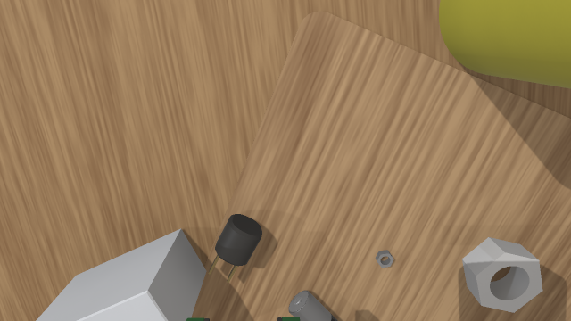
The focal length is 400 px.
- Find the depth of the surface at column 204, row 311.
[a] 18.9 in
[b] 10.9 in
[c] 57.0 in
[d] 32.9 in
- [b]
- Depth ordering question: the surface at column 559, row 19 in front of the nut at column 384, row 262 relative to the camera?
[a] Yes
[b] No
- [a]
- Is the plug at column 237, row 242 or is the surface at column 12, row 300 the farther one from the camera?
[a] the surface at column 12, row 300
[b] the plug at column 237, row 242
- [a]
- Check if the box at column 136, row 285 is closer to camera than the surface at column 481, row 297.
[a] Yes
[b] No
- [a]
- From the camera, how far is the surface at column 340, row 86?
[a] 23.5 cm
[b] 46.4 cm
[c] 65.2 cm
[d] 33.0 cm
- [a]
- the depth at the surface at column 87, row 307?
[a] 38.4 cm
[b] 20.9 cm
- [b]
